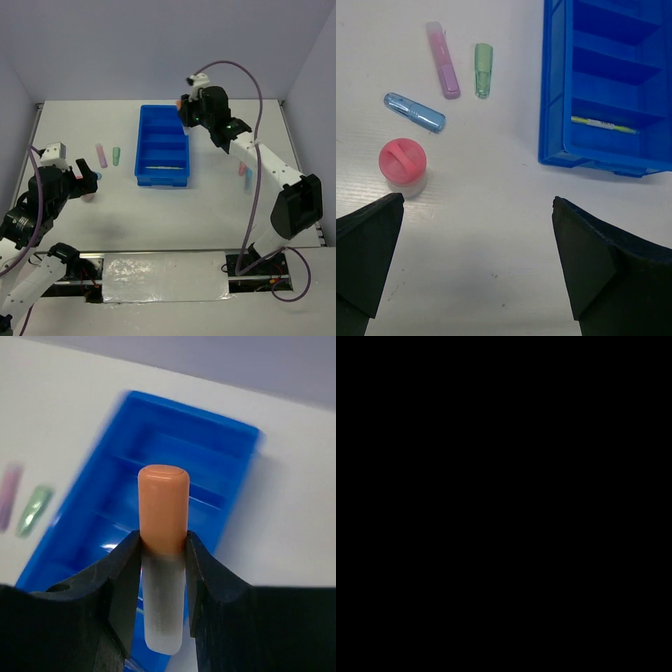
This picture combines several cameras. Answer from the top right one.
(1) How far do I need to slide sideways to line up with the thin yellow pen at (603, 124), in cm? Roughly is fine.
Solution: right 19 centimeters
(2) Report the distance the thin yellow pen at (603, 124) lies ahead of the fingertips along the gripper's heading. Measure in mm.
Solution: roughly 256 millimeters
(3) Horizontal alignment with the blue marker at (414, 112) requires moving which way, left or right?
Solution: left
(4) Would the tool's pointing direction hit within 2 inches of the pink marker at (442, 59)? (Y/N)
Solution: N
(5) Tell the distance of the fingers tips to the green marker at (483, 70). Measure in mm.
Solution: roughly 305 millimeters
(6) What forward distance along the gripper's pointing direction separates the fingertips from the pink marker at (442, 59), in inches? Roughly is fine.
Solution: roughly 11 inches
